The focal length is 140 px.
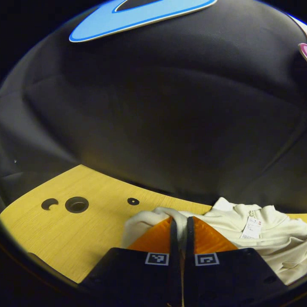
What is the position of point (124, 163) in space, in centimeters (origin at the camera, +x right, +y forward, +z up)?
(-6.0, 27.6, -2.3)

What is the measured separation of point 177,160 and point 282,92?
0.20 m

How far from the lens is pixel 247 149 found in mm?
159

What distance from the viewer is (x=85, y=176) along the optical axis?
34.2 centimetres

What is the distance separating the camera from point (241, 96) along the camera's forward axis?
0.12 m

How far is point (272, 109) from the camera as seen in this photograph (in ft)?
0.37

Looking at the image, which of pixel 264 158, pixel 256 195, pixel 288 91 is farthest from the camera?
pixel 256 195

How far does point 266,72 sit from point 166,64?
0.394ft

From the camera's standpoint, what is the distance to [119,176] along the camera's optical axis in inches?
12.49

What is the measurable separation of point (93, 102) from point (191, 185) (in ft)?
0.82

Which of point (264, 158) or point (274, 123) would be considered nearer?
point (274, 123)

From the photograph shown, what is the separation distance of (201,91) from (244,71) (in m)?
0.06

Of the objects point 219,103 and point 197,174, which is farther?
point 197,174

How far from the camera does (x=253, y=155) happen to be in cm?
16.0

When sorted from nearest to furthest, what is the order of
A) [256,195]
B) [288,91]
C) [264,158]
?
[288,91], [264,158], [256,195]

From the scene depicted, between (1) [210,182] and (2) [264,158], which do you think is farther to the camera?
(1) [210,182]

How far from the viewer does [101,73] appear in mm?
169

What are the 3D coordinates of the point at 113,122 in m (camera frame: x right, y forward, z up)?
(-0.069, 0.219, 0.059)

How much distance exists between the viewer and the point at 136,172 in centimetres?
28.2

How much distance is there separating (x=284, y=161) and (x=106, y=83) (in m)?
0.31

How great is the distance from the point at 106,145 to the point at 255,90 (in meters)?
0.27

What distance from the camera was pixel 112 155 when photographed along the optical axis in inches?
10.81

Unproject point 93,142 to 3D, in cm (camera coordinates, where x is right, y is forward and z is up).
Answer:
(-13.1, 27.2, 2.7)
